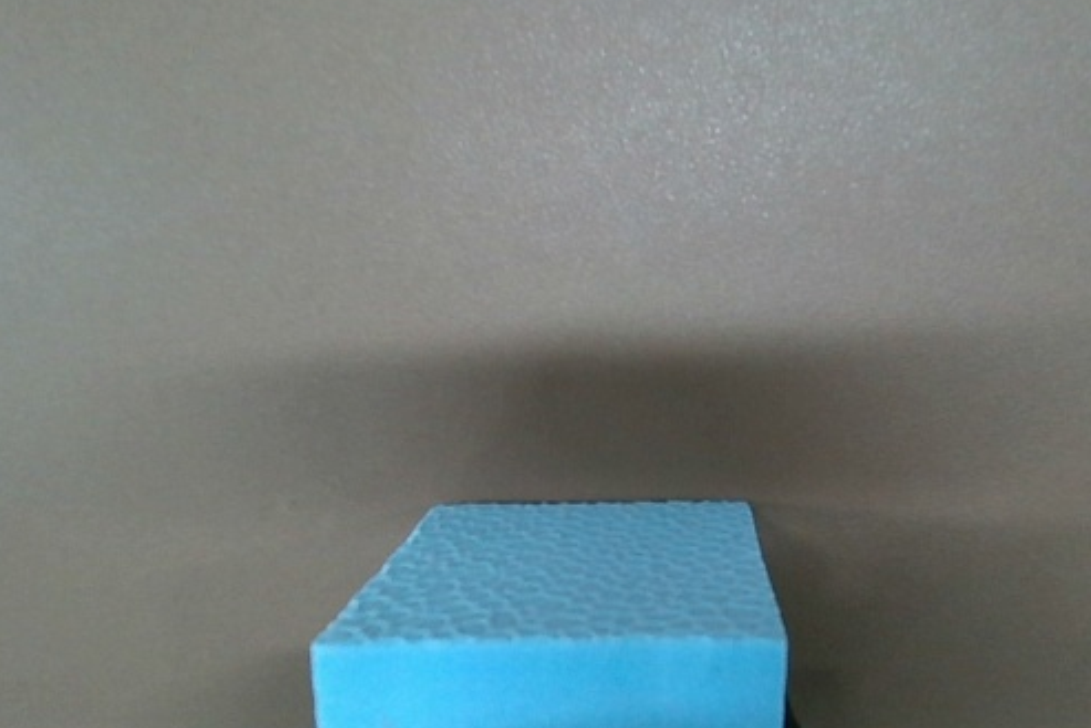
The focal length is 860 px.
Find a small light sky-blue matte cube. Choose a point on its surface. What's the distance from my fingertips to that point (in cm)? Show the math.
Where the fingertips would meet: at (583, 687), depth ≈ 16.4 cm
Small light sky-blue matte cube: at (554, 647), depth ≈ 10.0 cm
Ahead = object depth - fingertip depth = 10.0 - 16.4 = -6.4 cm
Right of the fingertips ≈ 0.1 cm
Down from the fingertips ≈ -2.9 cm
Distance = √(ahead² + right² + down²) = √((-6.4)² + 0.1² + (-2.9)²) = 7.0 cm
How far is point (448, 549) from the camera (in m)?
0.13
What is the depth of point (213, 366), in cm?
15.0
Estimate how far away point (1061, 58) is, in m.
0.13
